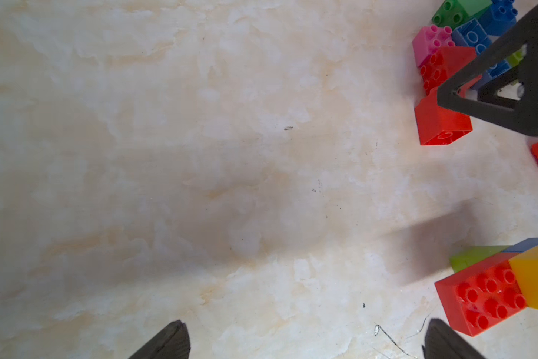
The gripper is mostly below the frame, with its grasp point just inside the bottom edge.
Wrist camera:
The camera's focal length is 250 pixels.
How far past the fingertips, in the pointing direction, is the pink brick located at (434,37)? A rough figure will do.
23 centimeters
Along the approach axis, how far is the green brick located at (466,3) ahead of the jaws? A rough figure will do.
25 centimeters
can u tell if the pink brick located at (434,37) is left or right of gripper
Right
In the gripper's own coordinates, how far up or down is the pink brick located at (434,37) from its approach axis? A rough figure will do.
11 centimeters up
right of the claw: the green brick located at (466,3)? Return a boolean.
True
